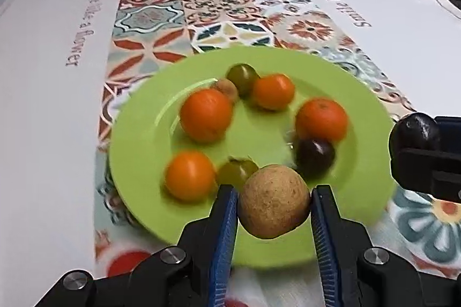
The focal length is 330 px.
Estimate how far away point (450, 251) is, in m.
0.190
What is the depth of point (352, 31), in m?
0.412
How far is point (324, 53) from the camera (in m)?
0.366
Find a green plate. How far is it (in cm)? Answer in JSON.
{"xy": [148, 136], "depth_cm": 23.7}
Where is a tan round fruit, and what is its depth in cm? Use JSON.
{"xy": [276, 197], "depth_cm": 11.0}
